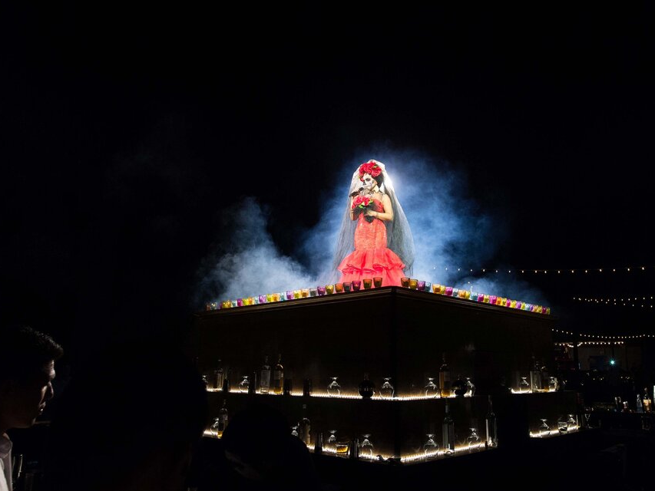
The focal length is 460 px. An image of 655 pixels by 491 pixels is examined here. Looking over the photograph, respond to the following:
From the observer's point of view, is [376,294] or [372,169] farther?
[372,169]

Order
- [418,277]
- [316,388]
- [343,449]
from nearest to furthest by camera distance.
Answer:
[343,449]
[316,388]
[418,277]

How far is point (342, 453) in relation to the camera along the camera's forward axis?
4920mm

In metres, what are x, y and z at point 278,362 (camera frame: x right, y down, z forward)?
(-0.65, 1.59, 6.48)

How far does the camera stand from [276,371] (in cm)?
643

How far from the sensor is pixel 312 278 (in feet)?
35.5

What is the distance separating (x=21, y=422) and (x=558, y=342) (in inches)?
779

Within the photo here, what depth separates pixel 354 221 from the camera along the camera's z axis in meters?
7.60

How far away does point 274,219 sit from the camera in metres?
12.2

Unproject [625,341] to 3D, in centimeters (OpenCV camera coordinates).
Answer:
(1273, 414, 1877)

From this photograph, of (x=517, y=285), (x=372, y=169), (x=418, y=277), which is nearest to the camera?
(x=372, y=169)

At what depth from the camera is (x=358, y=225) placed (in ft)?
24.3

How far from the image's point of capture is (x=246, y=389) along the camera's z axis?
6.84 meters

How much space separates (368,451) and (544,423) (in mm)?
3248

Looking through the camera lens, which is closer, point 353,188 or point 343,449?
point 343,449

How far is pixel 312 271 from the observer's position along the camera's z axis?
36.4 ft

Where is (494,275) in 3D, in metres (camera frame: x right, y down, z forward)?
(5.45, 0.99, 14.72)

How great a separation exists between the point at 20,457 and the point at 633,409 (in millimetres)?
11931

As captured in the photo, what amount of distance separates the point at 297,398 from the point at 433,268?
27.2 ft

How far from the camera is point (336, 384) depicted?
5.55 metres

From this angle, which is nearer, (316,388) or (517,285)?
(316,388)

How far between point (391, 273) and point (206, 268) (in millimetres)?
6402

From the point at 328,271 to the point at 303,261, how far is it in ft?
8.07
